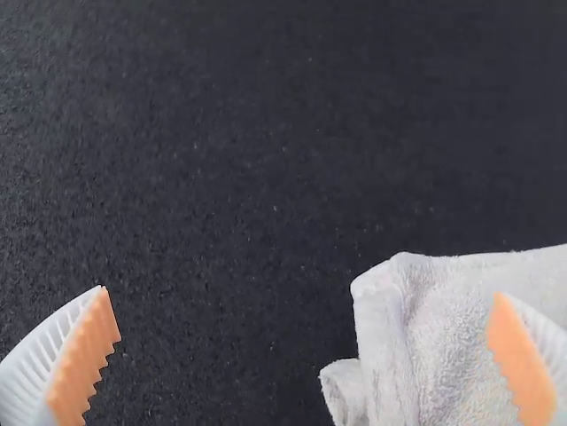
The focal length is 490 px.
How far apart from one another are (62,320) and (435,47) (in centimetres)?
24.8

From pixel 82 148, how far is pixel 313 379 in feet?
0.500

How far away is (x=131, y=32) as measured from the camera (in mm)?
248

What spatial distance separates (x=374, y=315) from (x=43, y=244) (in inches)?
5.91

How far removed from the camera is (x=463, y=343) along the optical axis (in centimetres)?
19.2

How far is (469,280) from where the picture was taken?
0.203 metres

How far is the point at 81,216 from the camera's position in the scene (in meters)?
0.202

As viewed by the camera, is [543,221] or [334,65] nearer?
[543,221]

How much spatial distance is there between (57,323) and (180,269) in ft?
0.320

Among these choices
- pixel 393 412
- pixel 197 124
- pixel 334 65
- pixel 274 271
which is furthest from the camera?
pixel 334 65

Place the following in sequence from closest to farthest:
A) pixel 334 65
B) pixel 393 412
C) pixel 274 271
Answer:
pixel 393 412, pixel 274 271, pixel 334 65

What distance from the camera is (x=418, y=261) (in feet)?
0.671

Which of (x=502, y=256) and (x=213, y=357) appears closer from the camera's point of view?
(x=213, y=357)

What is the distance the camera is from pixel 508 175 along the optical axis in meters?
0.236

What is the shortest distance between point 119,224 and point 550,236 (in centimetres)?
21.1

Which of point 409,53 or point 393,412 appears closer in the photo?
point 393,412

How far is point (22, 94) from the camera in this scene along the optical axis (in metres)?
0.225

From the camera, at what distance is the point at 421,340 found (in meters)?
0.192

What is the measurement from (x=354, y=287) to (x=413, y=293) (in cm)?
2.5

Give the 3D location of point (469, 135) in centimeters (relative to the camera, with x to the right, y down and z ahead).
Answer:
(8.6, -4.6, 24.3)

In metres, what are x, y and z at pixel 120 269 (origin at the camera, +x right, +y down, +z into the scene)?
(-0.079, 0.020, 0.196)

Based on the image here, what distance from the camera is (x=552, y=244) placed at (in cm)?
22.3

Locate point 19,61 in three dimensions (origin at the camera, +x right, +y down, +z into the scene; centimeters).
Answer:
(-17.6, -9.9, 23.4)
